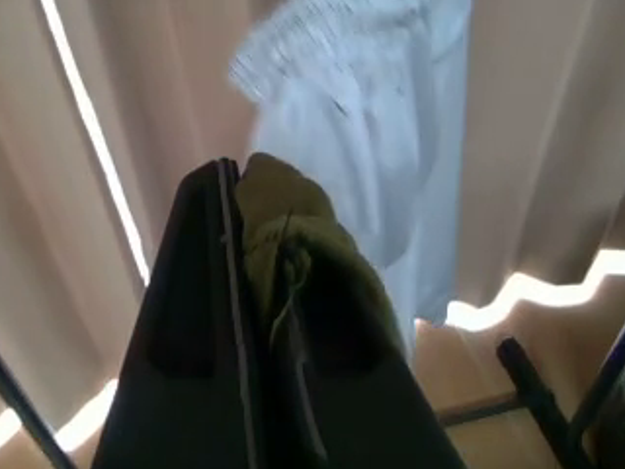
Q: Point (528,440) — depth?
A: 1.123 m
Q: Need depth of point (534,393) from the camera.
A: 1.156 m
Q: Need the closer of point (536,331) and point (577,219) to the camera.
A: point (577,219)
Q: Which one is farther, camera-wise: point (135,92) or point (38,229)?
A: point (38,229)
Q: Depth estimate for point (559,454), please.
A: 1.095 m
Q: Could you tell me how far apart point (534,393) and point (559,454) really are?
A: 0.102 m
